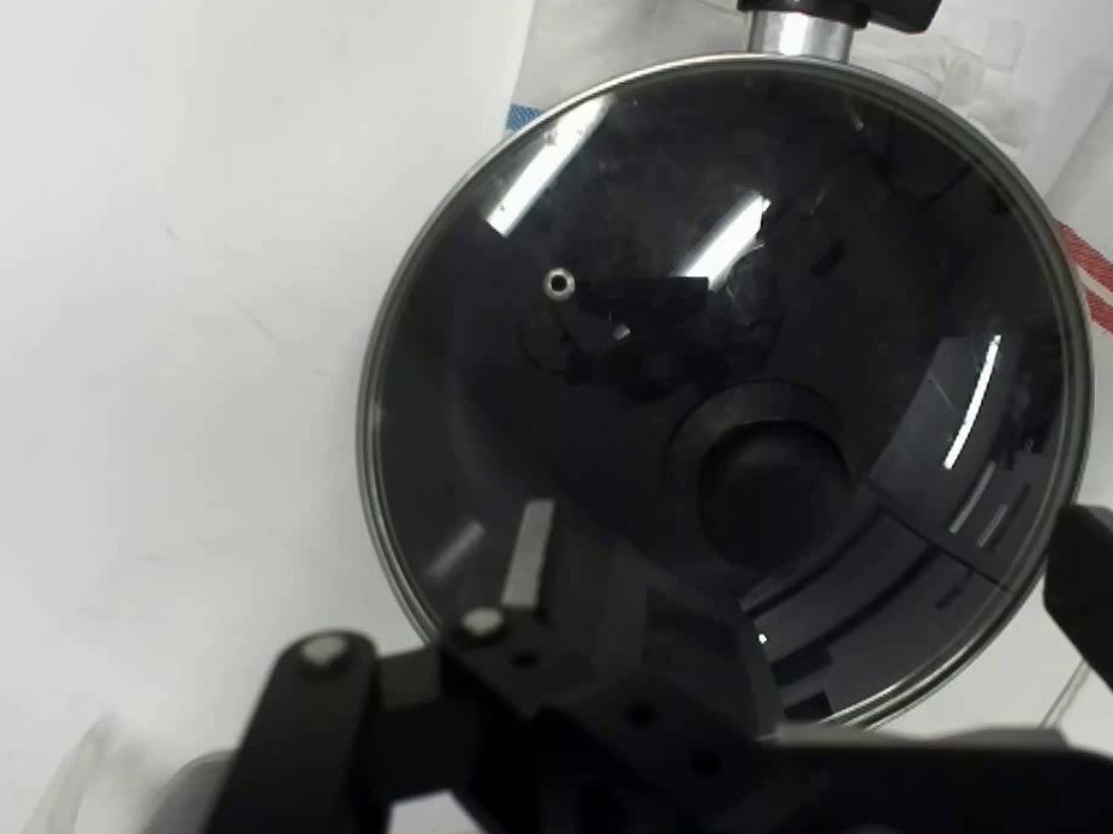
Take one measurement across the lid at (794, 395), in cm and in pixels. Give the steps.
Actual span ≈ 23.8 cm
Opposite edges: (397, 279), (1076, 478)
Span in the image = sqrt((1076 - 397)^2 + (478 - 279)^2) = 708 px
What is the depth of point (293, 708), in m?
0.098
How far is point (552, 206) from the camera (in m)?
0.289
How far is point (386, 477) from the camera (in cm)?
29.7
